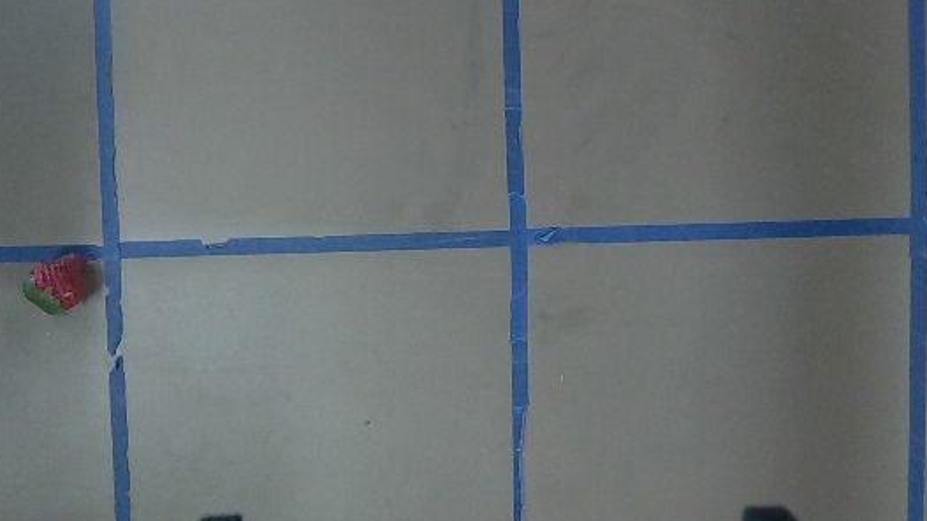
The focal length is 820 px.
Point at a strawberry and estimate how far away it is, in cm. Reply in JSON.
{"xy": [55, 287], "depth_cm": 46.1}
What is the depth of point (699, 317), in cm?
48.6
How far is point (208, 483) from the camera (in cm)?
49.5
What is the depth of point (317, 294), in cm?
48.9
